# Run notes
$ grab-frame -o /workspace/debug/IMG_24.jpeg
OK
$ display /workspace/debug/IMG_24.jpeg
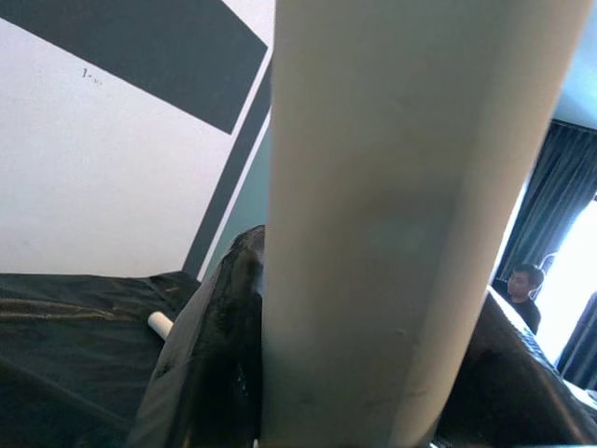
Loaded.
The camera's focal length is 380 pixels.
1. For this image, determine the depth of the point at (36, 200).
It's 0.499 meters away.
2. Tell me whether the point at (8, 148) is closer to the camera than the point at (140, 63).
Yes
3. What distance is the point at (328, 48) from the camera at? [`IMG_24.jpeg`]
The point at (328, 48) sits about 0.056 meters away.
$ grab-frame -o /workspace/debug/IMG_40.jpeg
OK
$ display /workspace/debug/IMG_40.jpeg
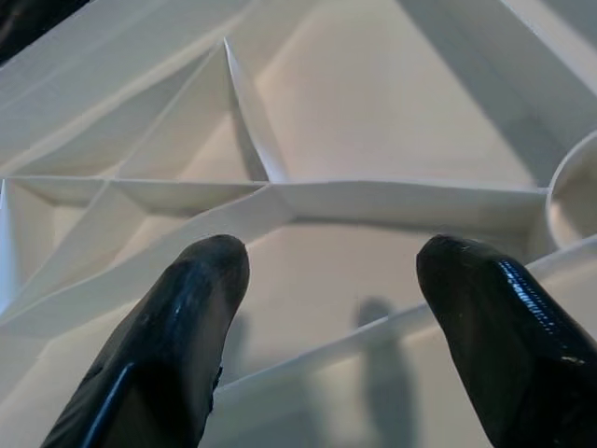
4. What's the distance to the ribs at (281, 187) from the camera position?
Roughly 0.159 meters from the viewpoint.
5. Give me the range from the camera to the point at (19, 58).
Somewhere near 0.221 meters.
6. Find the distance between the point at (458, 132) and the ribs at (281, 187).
Looks like 0.079 meters.
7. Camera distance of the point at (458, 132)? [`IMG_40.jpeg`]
Approximately 0.161 meters.
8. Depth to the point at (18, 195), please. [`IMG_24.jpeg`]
Roughly 0.477 meters from the viewpoint.
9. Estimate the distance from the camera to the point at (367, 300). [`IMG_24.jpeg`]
It's 0.053 meters away.
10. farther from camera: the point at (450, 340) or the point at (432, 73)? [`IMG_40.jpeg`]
The point at (432, 73) is the farther one.
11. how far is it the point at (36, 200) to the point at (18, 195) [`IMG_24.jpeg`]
They're about 0.024 meters apart.
